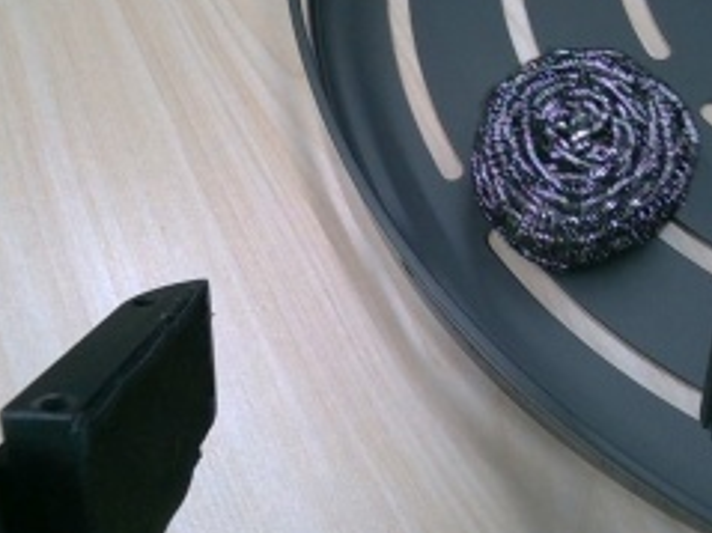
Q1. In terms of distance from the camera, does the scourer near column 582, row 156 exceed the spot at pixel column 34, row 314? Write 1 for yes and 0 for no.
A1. 0

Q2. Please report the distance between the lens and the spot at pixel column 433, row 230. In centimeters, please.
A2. about 20.5 cm

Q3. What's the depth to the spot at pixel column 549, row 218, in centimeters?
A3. about 16.3 cm

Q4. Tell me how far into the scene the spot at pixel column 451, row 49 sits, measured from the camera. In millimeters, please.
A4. about 223 mm

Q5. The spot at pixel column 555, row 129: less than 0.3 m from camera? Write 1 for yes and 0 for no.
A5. 1

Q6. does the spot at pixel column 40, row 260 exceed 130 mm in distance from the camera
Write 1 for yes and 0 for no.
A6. 1

